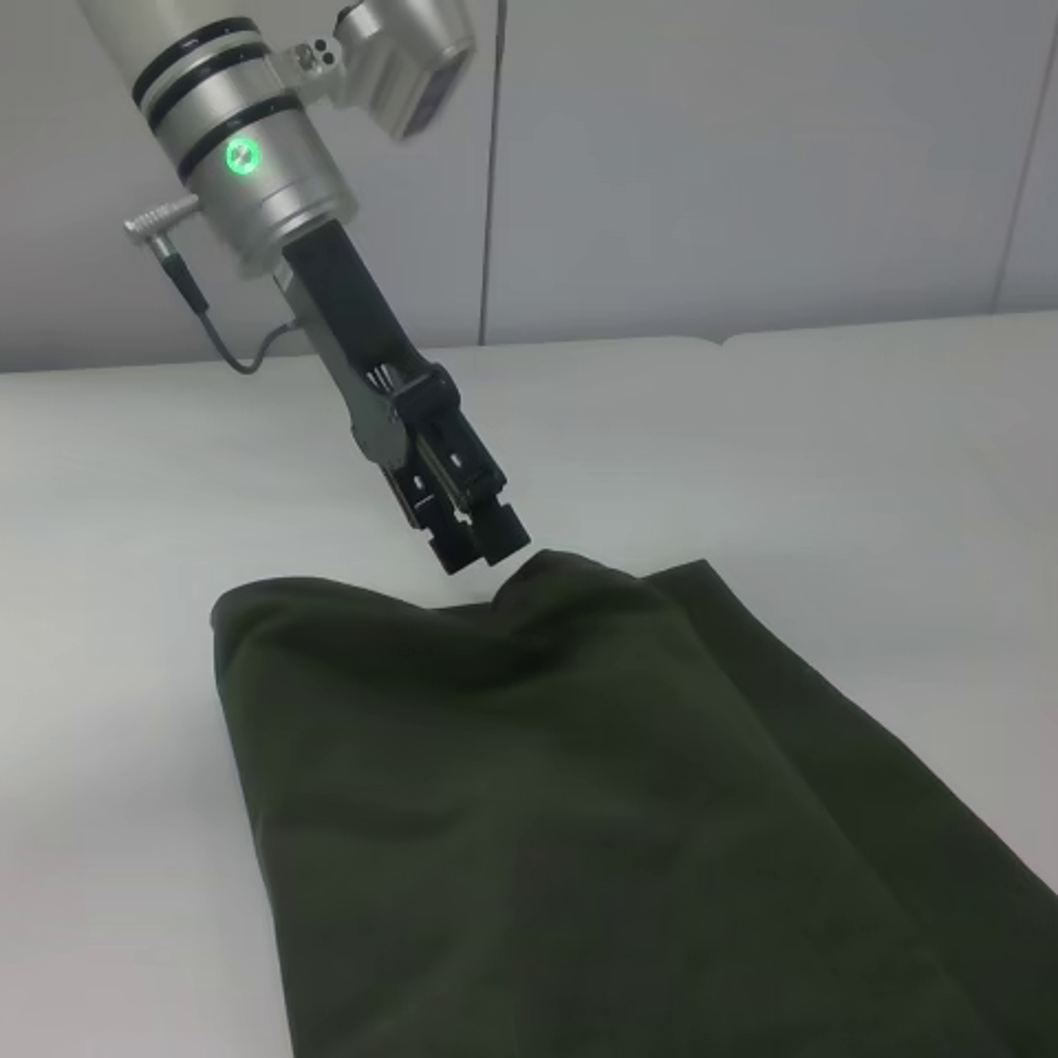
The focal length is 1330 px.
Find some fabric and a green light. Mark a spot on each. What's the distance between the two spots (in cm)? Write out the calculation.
Fabric: pixel (571, 816), depth ≈ 46.3 cm
Green light: pixel (243, 153), depth ≈ 49.0 cm
Offset across the image ≈ 26.4 cm
Depth offset = 49.0 − 46.3 = 2.7 cm
Distance = √(offset across the image² + depth offset²) = √(26.4² + 2.7²) = 26.5 cm
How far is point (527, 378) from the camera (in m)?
0.856
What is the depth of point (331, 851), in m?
0.441
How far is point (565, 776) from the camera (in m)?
0.481
